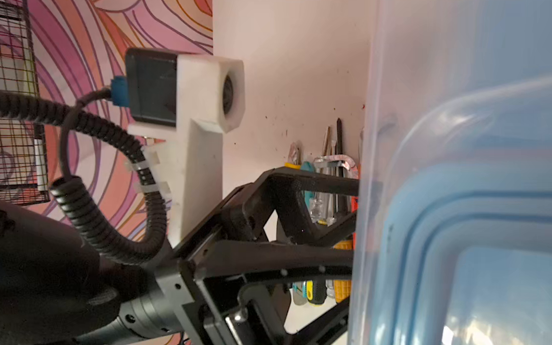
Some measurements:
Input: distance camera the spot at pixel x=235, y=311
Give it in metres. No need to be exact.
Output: Around 0.13m.
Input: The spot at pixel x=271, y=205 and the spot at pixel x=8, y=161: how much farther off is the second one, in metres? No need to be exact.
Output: Around 0.38m.
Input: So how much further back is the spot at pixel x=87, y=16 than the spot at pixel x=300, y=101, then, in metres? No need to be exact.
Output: Around 0.27m.
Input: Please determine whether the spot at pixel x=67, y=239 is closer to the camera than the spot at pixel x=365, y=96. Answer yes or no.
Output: Yes.
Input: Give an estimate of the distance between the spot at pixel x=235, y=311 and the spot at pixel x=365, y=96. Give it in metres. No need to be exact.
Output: Around 0.21m.
